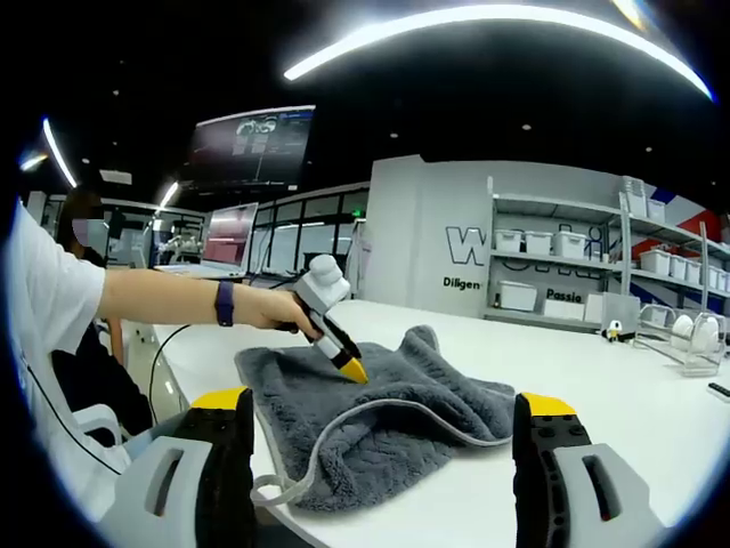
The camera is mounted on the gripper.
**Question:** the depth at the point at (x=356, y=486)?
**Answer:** Depth: 12.7 cm.

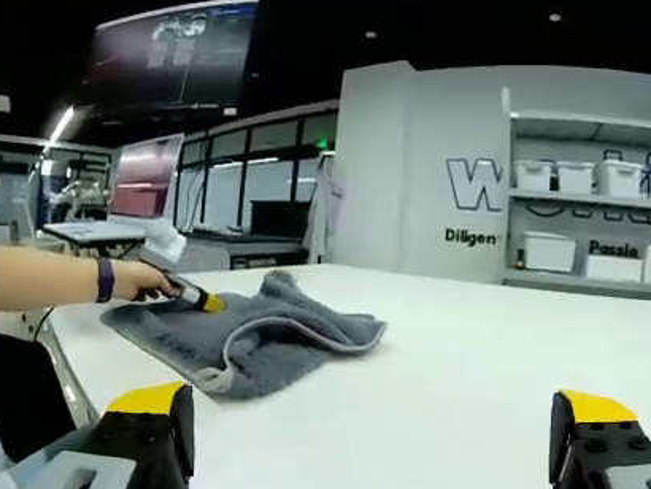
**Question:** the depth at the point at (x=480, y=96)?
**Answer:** Depth: 264.6 cm.

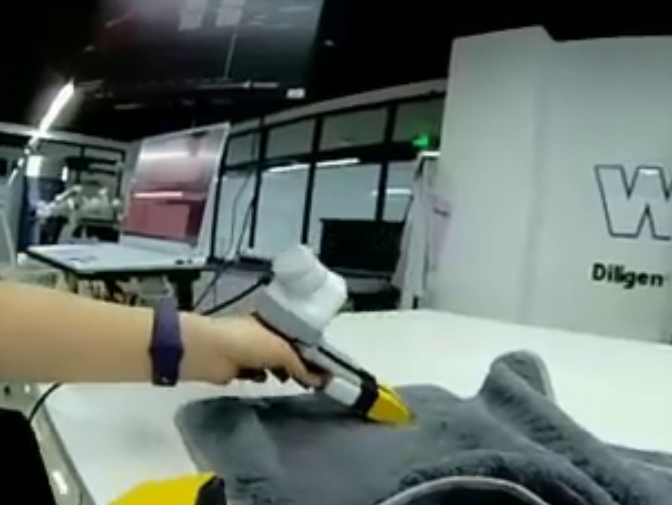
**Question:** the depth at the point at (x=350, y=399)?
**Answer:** Depth: 40.7 cm.

